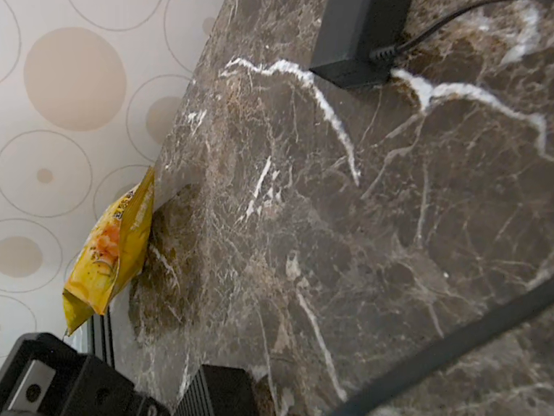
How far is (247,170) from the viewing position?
33.1cm

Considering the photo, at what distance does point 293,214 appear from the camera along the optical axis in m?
0.27

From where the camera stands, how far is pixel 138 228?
439mm

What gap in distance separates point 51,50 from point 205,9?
167 mm

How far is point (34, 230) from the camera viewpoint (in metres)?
0.57

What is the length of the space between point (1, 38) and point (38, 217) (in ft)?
0.63

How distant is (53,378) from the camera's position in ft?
0.58

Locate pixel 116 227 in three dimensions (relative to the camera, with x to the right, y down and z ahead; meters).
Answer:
(-0.143, 0.017, 0.421)

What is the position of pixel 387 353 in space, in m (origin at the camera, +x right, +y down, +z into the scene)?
(0.042, 0.053, 0.191)

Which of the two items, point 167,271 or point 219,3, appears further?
point 219,3

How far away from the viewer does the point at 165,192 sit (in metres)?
0.46

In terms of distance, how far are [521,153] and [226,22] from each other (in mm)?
340

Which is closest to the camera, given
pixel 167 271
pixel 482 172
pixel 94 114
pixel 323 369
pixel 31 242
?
pixel 482 172

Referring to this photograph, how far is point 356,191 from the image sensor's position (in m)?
0.23

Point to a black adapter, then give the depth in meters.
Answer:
(363, 22), 0.221 meters

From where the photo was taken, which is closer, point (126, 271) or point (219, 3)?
point (126, 271)

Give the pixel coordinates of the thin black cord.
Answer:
[535, 304]

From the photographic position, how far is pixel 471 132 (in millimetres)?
188

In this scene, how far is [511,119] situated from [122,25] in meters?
0.44
